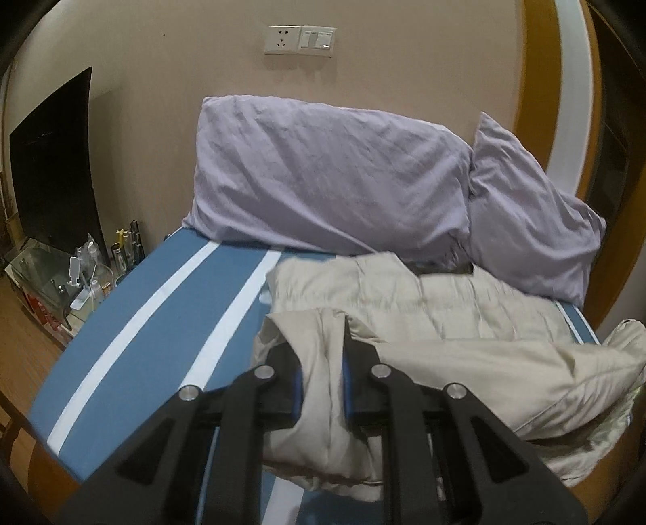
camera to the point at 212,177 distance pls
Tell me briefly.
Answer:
46.4 cm from the camera.
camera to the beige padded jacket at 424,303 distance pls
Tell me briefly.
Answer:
31.9 cm from the camera.
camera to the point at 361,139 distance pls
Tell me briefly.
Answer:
42.9 cm from the camera.
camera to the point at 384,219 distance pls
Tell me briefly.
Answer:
47.2 cm from the camera.
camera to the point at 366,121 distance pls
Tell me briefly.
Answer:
42.4 cm from the camera.
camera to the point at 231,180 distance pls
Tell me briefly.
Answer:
46.0 cm from the camera.
